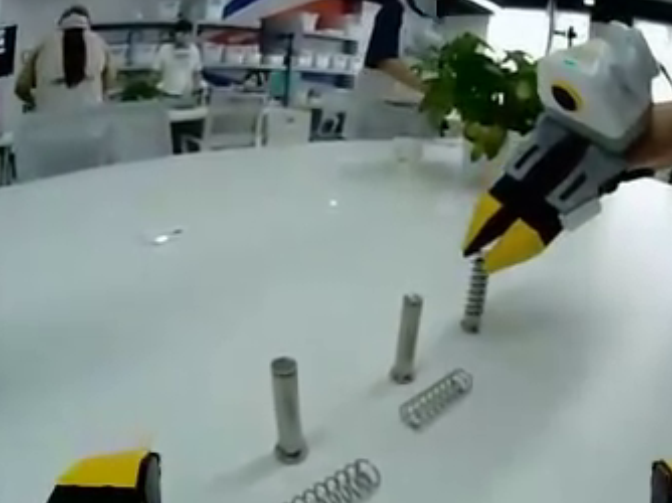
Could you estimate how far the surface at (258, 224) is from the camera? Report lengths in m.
approx. 0.535 meters

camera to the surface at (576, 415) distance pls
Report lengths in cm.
approx. 21.5 centimeters

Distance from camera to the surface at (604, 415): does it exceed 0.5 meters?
no

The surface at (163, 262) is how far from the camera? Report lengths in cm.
approx. 41.4 centimeters

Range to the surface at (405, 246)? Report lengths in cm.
approx. 48.3 centimeters

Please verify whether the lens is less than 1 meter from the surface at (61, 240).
yes

